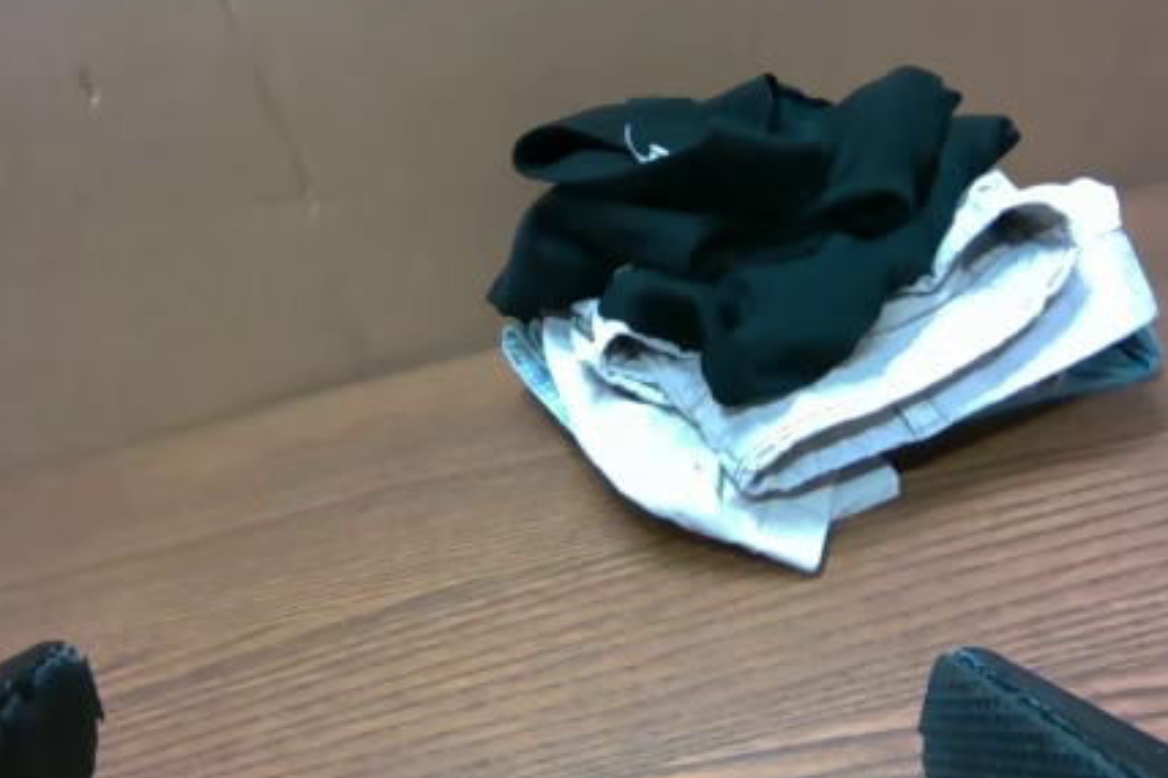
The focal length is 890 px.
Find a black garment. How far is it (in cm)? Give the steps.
Location: (779, 217)
Opposite edges: (511, 254), (944, 229)
Apparent size = sqrt((944 - 511)^2 + (254 - 229)^2) = 434 px
Real size ≈ 20.6 cm
Distance from the camera = focal length * real size / apparent size = 890 * 20.6 / 434 = 42.2 cm
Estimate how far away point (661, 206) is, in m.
0.40
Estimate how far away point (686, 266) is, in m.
0.37
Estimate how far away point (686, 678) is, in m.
0.33
